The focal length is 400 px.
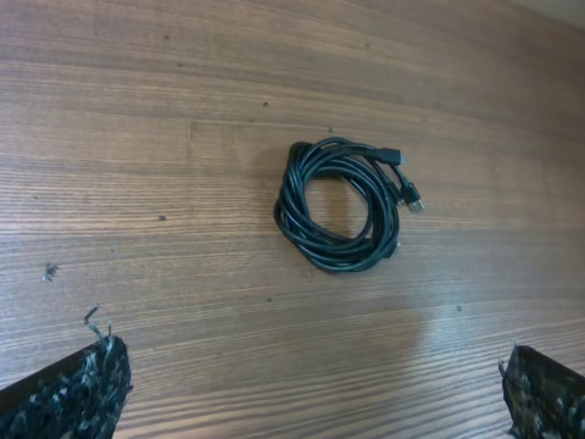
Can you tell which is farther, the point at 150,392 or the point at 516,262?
the point at 516,262

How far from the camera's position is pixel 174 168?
13.14 inches

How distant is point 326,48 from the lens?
0.436 meters

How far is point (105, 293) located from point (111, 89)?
0.165 meters

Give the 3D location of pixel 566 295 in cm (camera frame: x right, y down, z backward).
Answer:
(34.7, 9.7, -47.2)

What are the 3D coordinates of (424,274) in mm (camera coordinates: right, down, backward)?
(137, 57, -398)

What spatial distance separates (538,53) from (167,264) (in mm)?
655

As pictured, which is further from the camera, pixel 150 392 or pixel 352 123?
pixel 352 123

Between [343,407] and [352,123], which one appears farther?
[352,123]

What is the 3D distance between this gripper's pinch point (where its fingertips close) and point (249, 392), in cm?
23.4

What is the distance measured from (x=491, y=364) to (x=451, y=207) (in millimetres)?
173

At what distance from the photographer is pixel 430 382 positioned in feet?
1.199

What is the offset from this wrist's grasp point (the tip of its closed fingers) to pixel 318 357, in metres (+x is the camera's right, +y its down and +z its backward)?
(0.016, 0.083, -0.237)

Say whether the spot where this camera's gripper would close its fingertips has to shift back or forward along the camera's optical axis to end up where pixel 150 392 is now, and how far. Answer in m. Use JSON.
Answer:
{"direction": "forward", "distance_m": 0.186}

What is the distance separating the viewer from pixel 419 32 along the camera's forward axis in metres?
0.509

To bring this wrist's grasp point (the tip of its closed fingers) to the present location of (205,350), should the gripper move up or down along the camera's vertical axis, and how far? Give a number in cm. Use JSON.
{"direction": "down", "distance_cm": 6.4}

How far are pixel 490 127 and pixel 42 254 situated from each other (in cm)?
51.3

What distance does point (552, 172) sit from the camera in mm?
535

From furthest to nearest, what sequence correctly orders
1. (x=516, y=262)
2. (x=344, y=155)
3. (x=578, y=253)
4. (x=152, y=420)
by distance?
1. (x=578, y=253)
2. (x=516, y=262)
3. (x=344, y=155)
4. (x=152, y=420)

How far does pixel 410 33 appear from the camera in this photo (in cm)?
50.0

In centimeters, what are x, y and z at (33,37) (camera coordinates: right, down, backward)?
(-20.1, -14.2, -32.3)

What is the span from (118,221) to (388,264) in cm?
24.2

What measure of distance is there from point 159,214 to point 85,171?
6.1 cm

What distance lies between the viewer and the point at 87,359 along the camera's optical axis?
3.22 inches

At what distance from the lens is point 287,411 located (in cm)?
31.0

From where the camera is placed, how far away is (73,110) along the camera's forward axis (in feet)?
1.041

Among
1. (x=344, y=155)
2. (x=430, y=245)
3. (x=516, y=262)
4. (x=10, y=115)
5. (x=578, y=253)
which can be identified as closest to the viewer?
(x=10, y=115)
